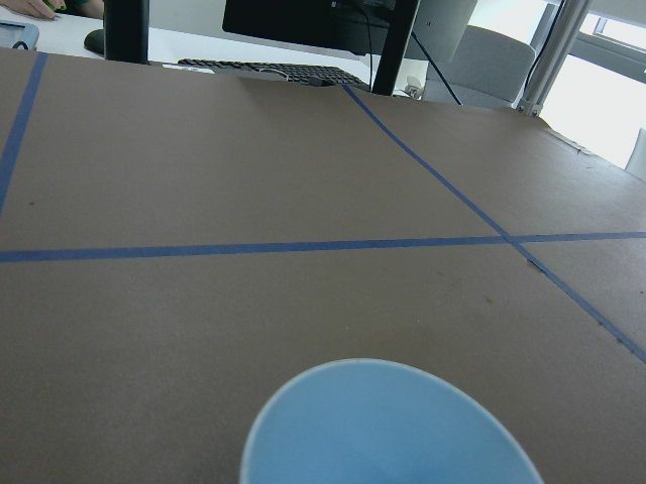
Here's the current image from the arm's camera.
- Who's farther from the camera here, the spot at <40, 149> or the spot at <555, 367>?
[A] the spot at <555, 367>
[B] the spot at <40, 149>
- B
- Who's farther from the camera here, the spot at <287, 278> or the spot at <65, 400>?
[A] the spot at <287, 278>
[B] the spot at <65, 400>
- A
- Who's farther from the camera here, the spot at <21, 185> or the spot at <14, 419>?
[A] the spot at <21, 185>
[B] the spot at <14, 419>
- A
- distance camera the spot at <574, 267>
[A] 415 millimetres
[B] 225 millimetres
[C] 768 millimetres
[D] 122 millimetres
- A
